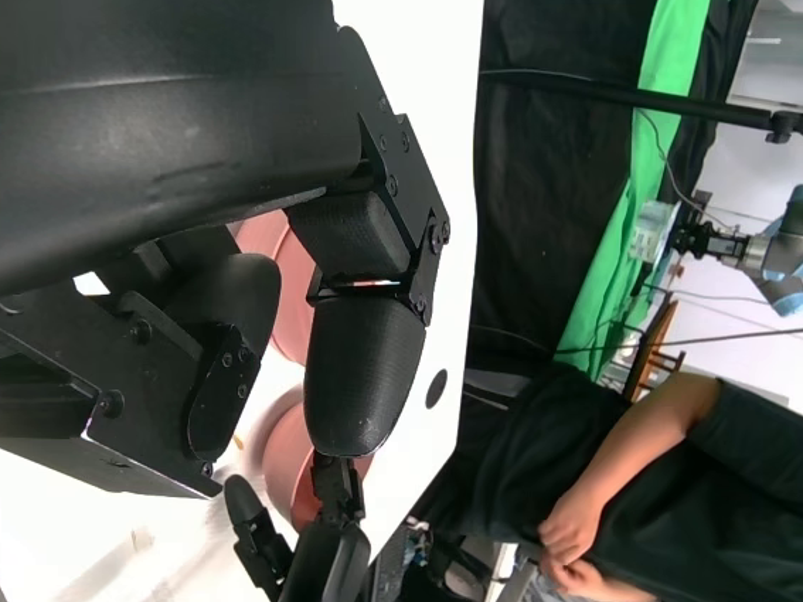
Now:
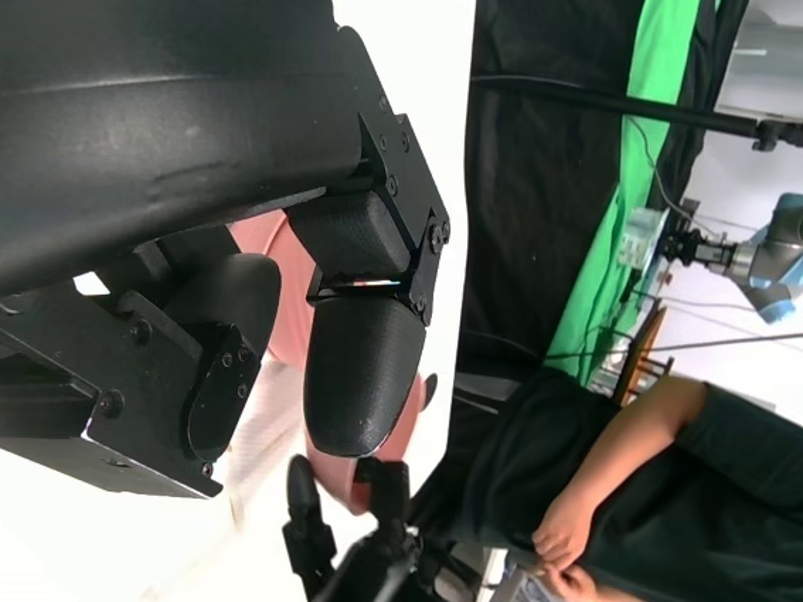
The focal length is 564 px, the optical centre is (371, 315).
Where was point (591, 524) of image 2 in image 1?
[600, 519]
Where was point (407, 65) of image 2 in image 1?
[414, 62]
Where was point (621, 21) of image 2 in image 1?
[631, 13]
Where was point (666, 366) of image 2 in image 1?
[677, 360]
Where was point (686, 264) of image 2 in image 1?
[698, 257]
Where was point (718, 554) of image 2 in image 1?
[730, 550]
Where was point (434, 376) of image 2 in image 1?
[443, 372]
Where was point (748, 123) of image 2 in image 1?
[762, 115]
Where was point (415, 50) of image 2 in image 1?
[423, 46]
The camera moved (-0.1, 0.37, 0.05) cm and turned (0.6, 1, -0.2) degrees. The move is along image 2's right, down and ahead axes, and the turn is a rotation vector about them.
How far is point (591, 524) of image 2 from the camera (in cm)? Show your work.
Same point in image 1: (600, 519)
Lens distortion: small
Without the rotation = (600, 519) rotated by (-0.6, -1, 0.2) degrees = (589, 525)
Parallax in x = 589 - 591 = -2 px, too small to triangulate
Estimated depth ≈ 89.6 cm
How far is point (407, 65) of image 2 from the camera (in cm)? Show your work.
Same point in image 1: (414, 62)
Lens distortion: small
Without the rotation = (414, 62) rotated by (-0.6, -1, 0.2) degrees = (405, 69)
Parallax in y = 69 - 65 = 4 px, too small to triangulate
Estimated depth ≈ 45.4 cm
